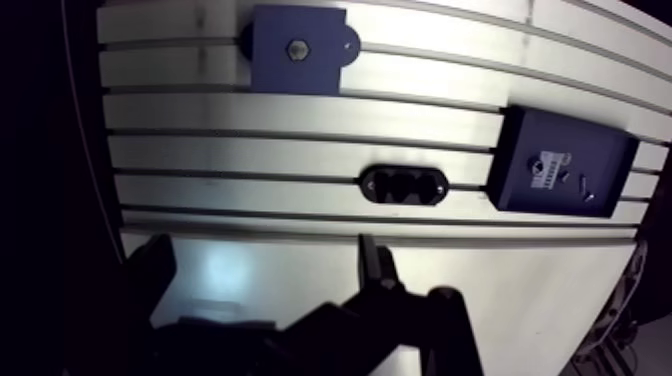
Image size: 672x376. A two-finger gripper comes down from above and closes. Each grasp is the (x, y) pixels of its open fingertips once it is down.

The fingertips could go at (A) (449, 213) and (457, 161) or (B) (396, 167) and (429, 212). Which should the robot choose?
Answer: B

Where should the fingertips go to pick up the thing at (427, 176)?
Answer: [[397, 207], [414, 161]]

